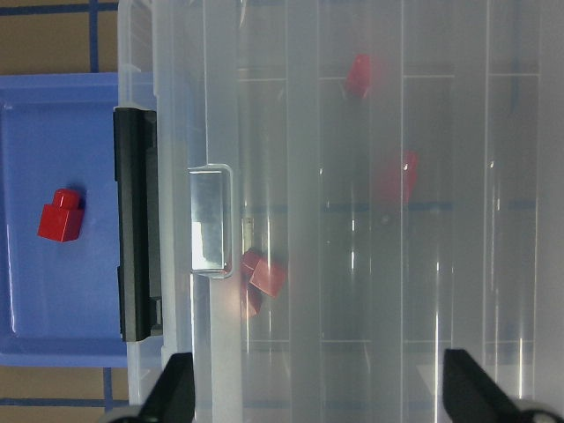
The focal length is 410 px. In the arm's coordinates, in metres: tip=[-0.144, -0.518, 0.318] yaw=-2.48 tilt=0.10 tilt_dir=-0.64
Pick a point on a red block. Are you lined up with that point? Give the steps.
Red block: at (62, 216)
Going straight down, the gripper lands at: (305, 259)
Error right in the image ~ -0.269 m
Error up in the image ~ 0.055 m
Image right, in the arm's axes = (cos(yaw), sin(yaw)) = (cos(-2.48), sin(-2.48)) = (-0.789, -0.614)
Image up, in the arm's axes = (-sin(yaw), cos(yaw)) = (0.614, -0.789)
Move = error right * image right + error up * image up = -0.269 * (-0.789, -0.614) + 0.055 * (0.614, -0.789) = (0.246, 0.122) m
Target = tip + move = (-0.144, -0.518) + (0.246, 0.122) = (0.102, -0.396) m
Length of the move = sqrt(0.246**2 + 0.122**2) = 0.275 m
Lined up (within 0.02 m)? 0.275 >= 0.02, so no
